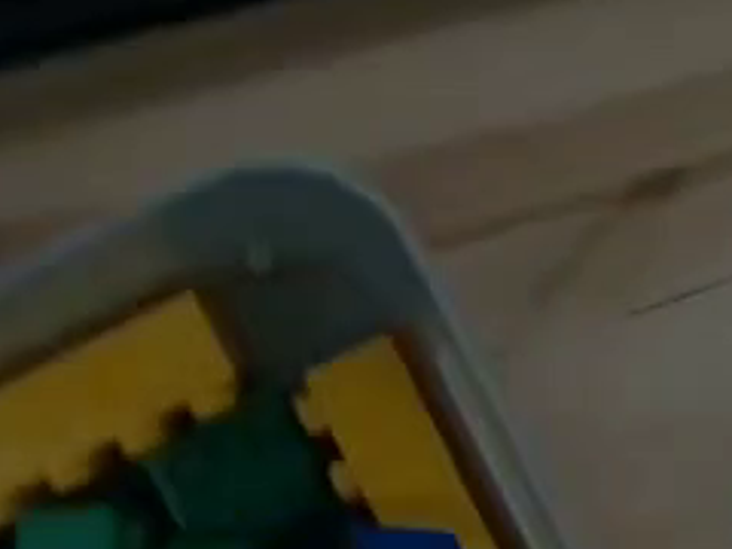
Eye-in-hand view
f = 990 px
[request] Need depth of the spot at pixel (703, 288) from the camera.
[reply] about 23.5cm
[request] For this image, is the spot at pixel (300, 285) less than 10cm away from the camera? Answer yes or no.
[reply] no
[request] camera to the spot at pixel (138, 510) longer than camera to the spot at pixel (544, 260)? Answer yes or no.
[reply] no
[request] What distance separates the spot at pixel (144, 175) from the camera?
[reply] about 23.9cm
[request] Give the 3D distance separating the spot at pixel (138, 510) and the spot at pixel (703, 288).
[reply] about 14.0cm
